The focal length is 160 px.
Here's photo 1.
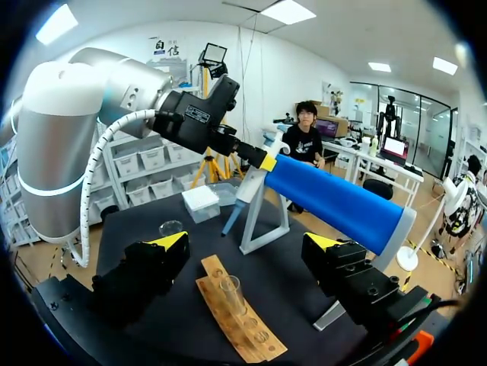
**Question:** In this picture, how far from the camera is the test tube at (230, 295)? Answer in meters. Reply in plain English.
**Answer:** Its depth is about 0.14 meters.

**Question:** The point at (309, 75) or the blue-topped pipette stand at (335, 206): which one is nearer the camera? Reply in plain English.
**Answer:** The blue-topped pipette stand at (335, 206) sits closer.

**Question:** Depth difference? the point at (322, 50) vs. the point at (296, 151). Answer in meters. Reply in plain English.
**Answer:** The point at (322, 50) is 1.00 meters farther back.

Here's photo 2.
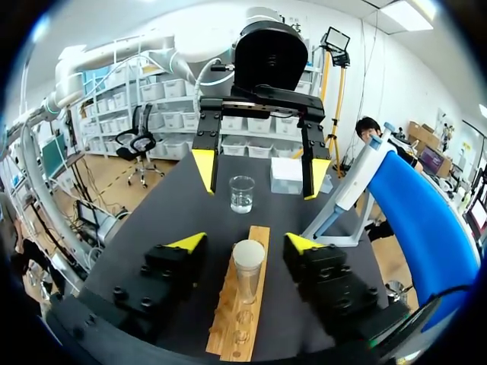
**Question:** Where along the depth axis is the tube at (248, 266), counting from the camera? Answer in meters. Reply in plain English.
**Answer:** Estimated at 0.09 meters.

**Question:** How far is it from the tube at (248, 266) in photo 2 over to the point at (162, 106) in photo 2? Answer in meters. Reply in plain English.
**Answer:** 2.76 meters

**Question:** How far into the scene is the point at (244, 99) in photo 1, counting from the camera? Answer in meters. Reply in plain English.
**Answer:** Its depth is about 2.44 meters.

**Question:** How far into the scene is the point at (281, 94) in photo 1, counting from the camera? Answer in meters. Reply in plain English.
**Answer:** 2.80 meters or so.

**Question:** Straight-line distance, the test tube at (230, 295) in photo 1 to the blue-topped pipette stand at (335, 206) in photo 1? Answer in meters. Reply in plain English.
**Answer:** It comes to 0.18 meters.

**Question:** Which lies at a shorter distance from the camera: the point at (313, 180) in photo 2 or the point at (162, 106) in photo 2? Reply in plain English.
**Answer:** Looks like the point at (313, 180) in photo 2.

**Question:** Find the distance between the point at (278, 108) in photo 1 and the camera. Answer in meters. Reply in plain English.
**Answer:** Roughly 2.89 meters from the viewpoint.

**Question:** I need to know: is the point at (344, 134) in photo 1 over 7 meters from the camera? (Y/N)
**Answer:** N

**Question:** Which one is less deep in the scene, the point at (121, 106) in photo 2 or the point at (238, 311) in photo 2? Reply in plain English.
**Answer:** It looks like the point at (238, 311) in photo 2 is nearer.

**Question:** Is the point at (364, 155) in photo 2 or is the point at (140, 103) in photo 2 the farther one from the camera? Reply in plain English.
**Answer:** The point at (140, 103) in photo 2, it's more distant.

